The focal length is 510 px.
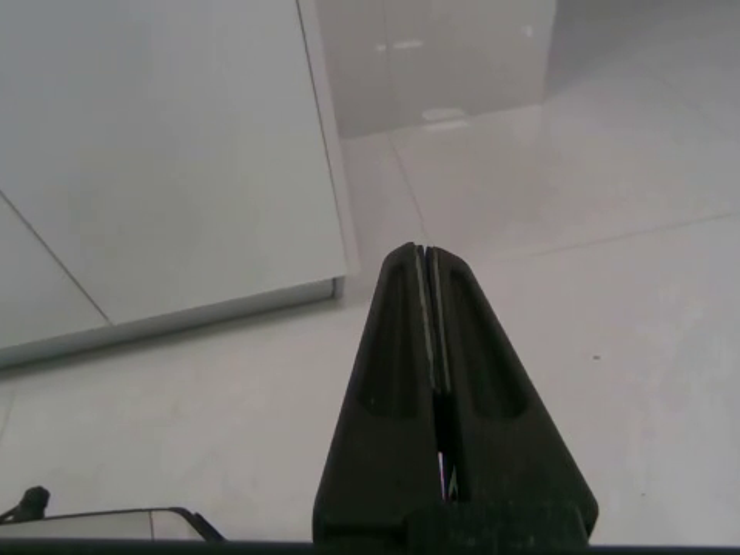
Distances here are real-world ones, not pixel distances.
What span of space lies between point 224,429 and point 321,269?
0.29 metres

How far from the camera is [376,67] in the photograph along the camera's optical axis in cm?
118.5

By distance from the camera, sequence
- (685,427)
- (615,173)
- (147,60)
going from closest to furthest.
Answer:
(147,60) < (685,427) < (615,173)

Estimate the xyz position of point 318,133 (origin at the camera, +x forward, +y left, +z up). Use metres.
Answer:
(0.639, 0.065, 0.182)

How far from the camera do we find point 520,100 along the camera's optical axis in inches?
51.99

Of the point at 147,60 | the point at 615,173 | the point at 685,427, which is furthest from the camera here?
the point at 615,173

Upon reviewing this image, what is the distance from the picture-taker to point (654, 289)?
0.90 meters

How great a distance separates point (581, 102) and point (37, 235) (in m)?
1.26

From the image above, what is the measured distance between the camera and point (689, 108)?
1.26m

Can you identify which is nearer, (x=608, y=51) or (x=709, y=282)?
(x=709, y=282)

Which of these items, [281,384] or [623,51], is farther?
[623,51]

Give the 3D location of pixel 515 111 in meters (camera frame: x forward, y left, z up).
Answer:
(1.312, -0.387, 0.438)

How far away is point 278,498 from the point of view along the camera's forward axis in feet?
2.35

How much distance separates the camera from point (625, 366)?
0.80 m

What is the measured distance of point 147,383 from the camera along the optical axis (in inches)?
33.99

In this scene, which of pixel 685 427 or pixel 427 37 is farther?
pixel 427 37

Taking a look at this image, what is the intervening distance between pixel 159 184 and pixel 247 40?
21.7 centimetres

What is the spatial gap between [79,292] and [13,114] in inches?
11.08

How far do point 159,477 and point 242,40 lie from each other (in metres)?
0.62

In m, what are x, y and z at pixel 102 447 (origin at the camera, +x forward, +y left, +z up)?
(0.794, 0.418, -0.268)

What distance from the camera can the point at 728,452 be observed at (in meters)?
0.70

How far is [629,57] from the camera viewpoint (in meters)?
1.45

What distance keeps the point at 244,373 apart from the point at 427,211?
508mm
